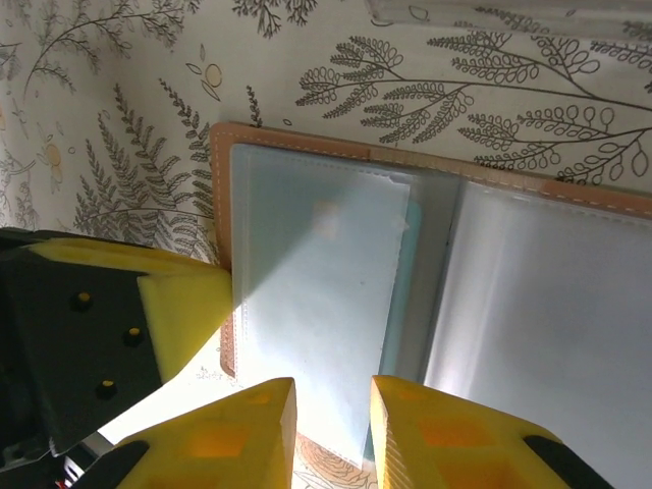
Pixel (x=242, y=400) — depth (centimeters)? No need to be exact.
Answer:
8 centimeters
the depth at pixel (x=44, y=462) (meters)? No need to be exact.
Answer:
0.31 meters
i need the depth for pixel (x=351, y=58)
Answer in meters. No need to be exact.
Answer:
0.11 meters
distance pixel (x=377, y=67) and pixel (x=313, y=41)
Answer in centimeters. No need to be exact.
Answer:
2 centimeters
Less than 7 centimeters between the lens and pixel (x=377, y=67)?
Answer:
no
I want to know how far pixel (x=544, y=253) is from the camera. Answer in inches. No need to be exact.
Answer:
3 inches
